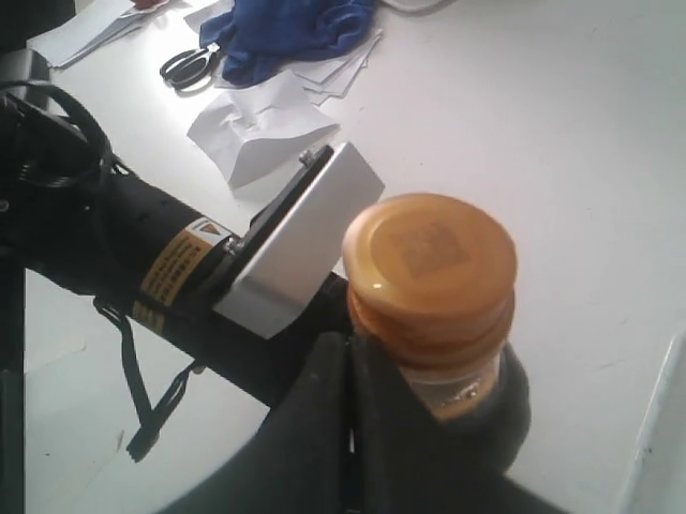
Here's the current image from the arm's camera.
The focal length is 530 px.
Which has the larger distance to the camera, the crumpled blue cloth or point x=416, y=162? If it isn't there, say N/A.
the crumpled blue cloth
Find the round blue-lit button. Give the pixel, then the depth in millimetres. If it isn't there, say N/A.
N/A
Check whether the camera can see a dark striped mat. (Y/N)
N
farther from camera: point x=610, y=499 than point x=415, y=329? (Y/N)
Y
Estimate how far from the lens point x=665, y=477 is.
297 mm
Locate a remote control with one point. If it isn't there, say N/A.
N/A
